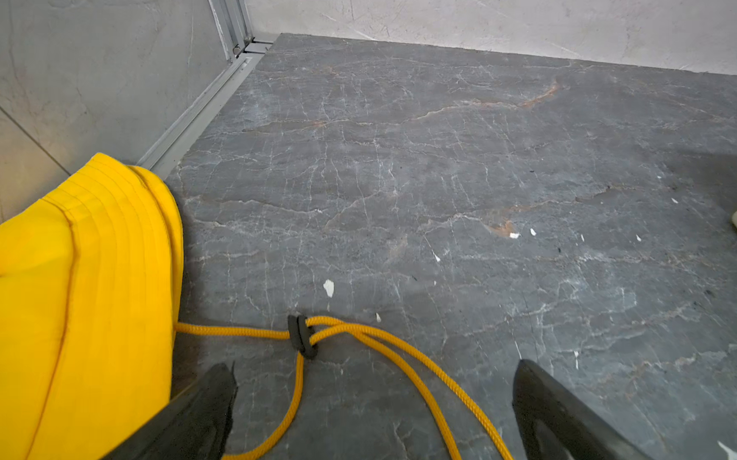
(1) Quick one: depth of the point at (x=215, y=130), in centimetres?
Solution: I'd say 25.8 cm.
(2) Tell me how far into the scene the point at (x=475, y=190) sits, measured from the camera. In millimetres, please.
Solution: About 218 mm.
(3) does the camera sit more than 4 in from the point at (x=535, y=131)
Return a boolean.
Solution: true
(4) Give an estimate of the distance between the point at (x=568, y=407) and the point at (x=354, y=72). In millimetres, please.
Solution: Best guess: 330 mm.
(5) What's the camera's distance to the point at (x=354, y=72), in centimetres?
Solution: The point at (x=354, y=72) sits about 31.8 cm away.
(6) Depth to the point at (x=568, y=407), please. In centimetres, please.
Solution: 7.2 cm.
